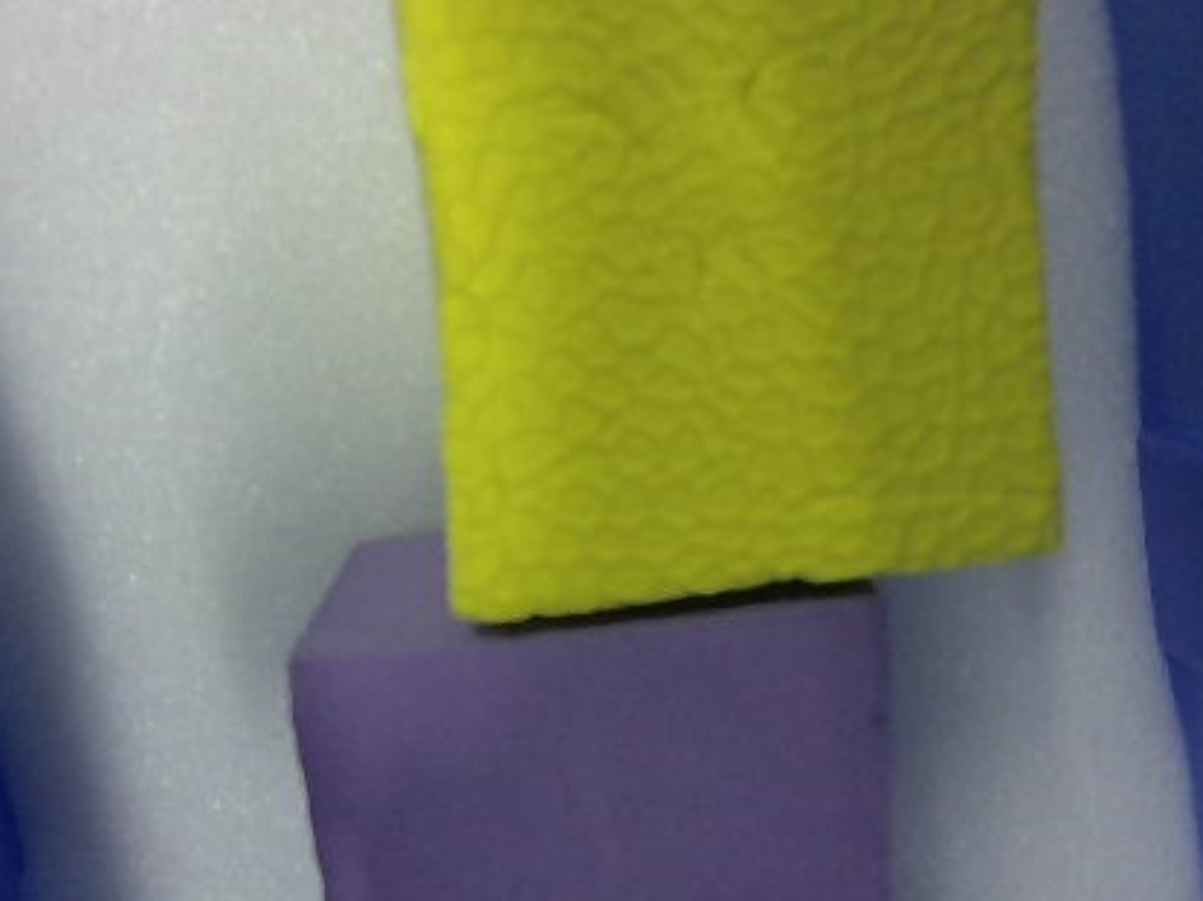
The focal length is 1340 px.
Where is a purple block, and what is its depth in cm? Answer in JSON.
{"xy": [604, 850], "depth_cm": 13.2}
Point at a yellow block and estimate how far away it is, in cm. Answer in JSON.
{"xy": [731, 198], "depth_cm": 12.3}
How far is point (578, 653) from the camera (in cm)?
12.9
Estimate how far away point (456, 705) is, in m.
0.129
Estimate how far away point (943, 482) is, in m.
0.126
